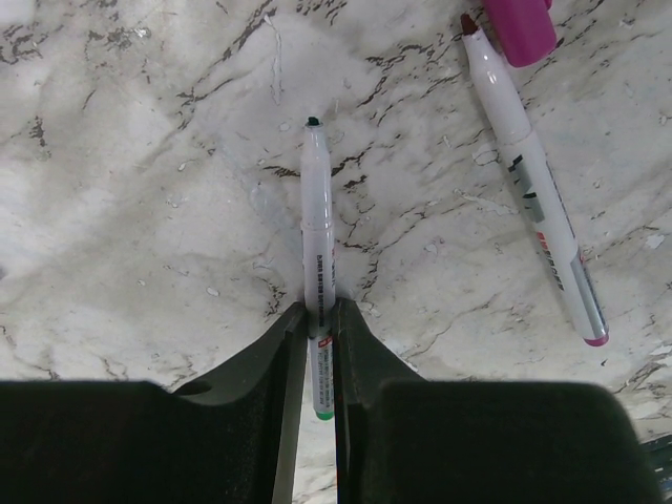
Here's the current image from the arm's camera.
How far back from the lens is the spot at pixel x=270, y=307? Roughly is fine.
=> About 15 centimeters.
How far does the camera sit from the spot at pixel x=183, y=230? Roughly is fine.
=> The depth is 13 centimeters.
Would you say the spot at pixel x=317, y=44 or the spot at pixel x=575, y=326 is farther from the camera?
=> the spot at pixel x=575, y=326
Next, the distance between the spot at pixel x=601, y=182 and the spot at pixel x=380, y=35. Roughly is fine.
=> The distance is about 8 centimeters.
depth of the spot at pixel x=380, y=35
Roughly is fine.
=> I'd estimate 10 centimeters.
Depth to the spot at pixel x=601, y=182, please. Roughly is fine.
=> Somewhere near 12 centimeters.
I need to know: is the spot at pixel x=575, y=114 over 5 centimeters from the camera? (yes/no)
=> yes
